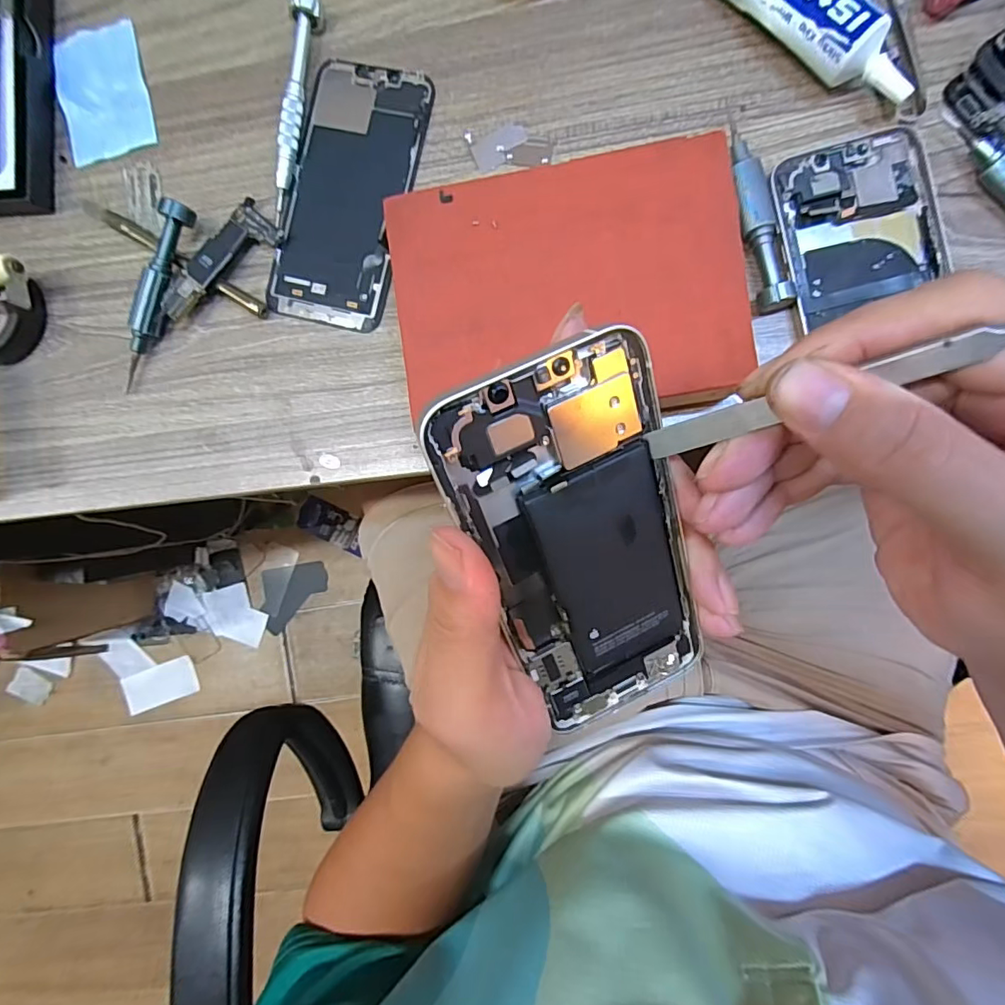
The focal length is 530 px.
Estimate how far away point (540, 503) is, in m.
0.177
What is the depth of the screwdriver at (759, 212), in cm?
26.2
